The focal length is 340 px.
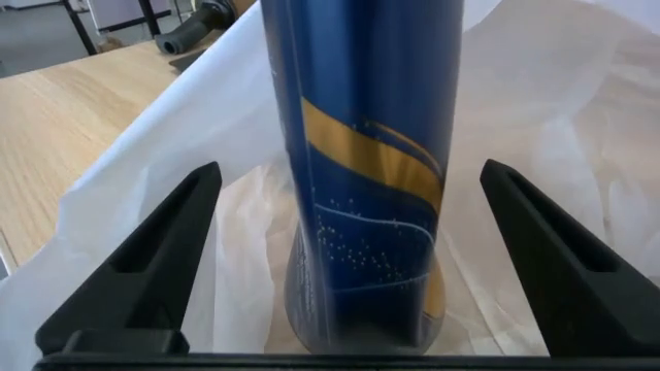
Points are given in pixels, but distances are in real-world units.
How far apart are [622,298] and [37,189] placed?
33.4 cm

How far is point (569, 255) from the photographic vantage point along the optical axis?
0.262 feet

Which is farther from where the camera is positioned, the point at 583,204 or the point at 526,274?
the point at 583,204

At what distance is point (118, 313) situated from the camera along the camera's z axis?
0.213ft

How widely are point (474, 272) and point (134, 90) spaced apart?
1.325ft

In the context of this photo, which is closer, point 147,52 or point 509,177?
point 509,177

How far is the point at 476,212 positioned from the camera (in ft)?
0.548

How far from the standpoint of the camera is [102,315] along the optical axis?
64 mm

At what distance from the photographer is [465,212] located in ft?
0.548

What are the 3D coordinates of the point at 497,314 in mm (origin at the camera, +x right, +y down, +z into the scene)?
(65, 49, 129)

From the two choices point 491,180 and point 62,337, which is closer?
point 62,337

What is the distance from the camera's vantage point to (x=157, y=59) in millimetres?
460

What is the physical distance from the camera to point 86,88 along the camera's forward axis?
40.4cm

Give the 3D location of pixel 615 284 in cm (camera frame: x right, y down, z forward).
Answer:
(6.2, 2.1, 7.2)

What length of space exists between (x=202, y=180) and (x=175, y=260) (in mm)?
30

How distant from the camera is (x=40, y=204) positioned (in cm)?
23.4

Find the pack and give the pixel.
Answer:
(360, 176)
